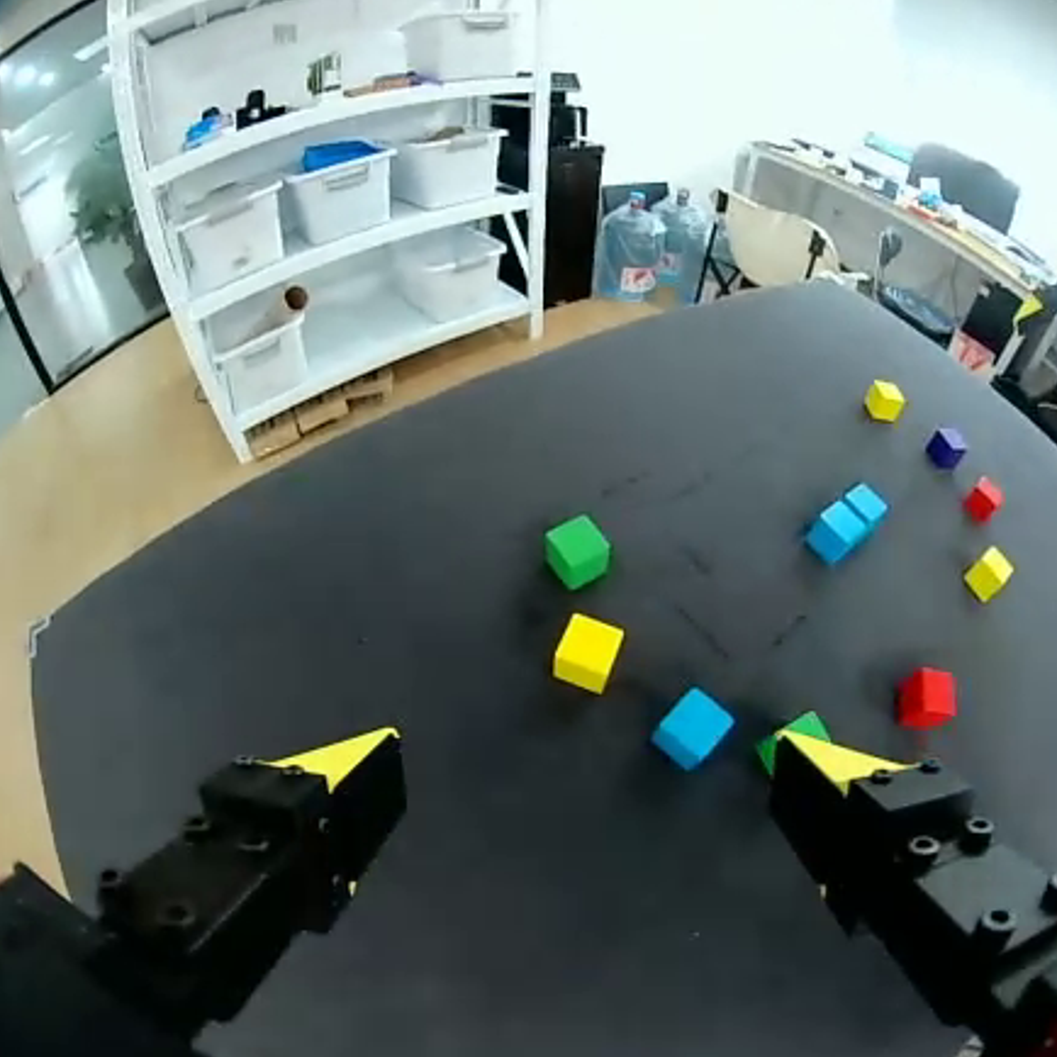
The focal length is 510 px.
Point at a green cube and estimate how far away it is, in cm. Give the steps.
Position in the image: (575, 546)
Edge pixels: (565, 525), (592, 580)
Size in the image = √((592 − 565)² + (580 − 525)²) = 61 px
Real size ≈ 3.8 cm
Depth = focal length × real size ÷ size in the image = 510 × 3.8 ÷ 61 = 31.8 cm
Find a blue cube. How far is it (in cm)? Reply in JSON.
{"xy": [695, 724], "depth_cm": 25.4}
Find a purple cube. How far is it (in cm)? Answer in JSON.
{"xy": [943, 449], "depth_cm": 43.1}
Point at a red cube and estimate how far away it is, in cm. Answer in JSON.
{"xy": [929, 697], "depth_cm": 26.4}
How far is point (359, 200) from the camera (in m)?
1.013
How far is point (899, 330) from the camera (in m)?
0.642
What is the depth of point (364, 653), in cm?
29.0
